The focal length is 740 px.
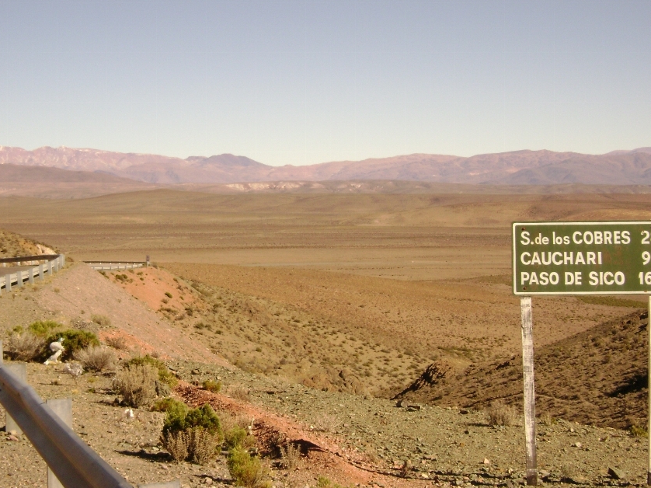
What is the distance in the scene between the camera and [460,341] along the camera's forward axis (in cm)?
3307

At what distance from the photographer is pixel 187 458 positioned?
728 cm

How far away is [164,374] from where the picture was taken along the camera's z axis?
37.2 feet

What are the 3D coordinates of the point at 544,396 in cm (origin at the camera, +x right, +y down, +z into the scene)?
(428, 299, 1458)

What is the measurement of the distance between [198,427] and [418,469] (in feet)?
9.46

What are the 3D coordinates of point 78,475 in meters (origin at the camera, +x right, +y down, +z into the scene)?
(-1.29, 1.20, 3.89)

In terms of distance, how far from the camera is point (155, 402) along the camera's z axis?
31.0 ft

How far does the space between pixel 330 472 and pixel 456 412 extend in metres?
5.43

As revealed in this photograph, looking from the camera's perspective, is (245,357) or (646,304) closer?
(245,357)

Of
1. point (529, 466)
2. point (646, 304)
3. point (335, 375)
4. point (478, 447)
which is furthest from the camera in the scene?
point (646, 304)

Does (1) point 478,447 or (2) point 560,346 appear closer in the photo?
(1) point 478,447

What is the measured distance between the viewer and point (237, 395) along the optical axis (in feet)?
38.2

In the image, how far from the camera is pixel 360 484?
7.73m

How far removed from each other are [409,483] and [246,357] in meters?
18.7

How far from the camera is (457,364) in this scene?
71.7 ft

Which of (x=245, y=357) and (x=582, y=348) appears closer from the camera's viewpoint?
(x=582, y=348)

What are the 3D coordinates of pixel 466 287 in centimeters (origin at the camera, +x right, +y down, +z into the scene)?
(974, 298, 5140)

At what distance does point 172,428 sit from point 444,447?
13.8 ft

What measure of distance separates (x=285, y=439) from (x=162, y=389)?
225 centimetres

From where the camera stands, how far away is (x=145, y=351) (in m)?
16.9

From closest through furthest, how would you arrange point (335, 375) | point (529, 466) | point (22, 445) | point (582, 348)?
point (22, 445)
point (529, 466)
point (582, 348)
point (335, 375)

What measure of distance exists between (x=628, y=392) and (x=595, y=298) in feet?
116

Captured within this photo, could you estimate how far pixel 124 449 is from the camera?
7.35m
